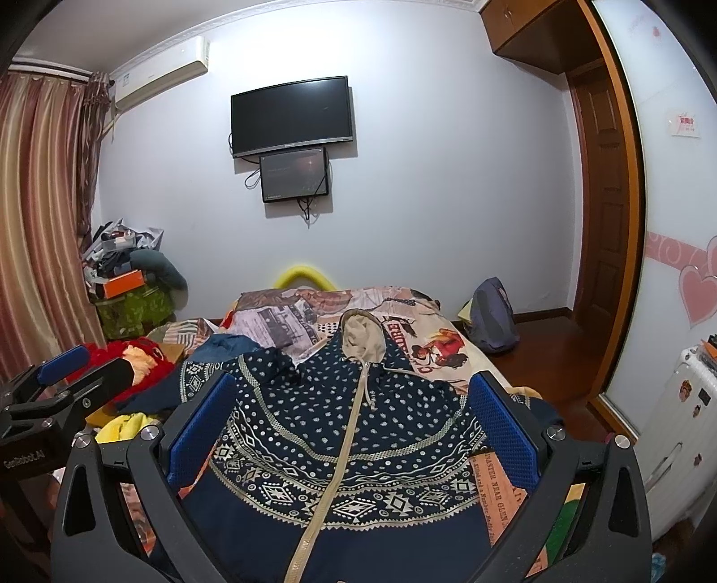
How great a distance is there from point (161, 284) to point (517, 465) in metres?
2.049

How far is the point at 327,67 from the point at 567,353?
7.716ft

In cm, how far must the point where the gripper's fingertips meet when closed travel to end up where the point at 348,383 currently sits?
44.7

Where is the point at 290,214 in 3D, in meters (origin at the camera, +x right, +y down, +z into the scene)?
(-0.356, -0.494, 1.582)

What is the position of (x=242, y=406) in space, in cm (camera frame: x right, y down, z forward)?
(-19.4, 19.8, 44.5)

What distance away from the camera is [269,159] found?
1.398 meters

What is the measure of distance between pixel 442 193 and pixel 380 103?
676 mm

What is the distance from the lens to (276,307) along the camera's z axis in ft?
2.931

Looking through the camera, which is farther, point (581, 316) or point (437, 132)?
point (581, 316)

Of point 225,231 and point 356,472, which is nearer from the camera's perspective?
point 356,472

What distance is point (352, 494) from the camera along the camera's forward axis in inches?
10.83

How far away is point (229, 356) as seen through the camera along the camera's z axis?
0.616 metres

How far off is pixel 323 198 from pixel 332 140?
354 mm

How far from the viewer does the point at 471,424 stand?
41.6cm

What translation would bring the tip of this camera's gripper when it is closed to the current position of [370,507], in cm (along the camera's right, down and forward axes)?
(2.3, 20.3, 11.7)

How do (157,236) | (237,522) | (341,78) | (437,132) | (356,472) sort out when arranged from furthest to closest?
(157,236)
(437,132)
(341,78)
(356,472)
(237,522)

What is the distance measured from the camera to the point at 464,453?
1.168 feet

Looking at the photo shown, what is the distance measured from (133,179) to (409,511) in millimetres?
2352

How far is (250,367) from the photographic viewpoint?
21.07 inches

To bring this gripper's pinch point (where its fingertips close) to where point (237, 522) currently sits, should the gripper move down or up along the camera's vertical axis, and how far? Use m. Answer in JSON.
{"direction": "down", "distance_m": 0.224}

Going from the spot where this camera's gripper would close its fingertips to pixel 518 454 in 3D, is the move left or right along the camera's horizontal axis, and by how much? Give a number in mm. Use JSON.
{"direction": "right", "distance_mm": 53}

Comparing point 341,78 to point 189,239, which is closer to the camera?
point 341,78

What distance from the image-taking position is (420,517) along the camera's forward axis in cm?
23.7

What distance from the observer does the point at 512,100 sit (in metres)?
1.295

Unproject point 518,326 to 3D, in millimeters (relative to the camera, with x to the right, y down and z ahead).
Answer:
(1237, 217, 1753)

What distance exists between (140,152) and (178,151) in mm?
390

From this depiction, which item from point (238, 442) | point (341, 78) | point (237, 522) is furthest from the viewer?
point (341, 78)
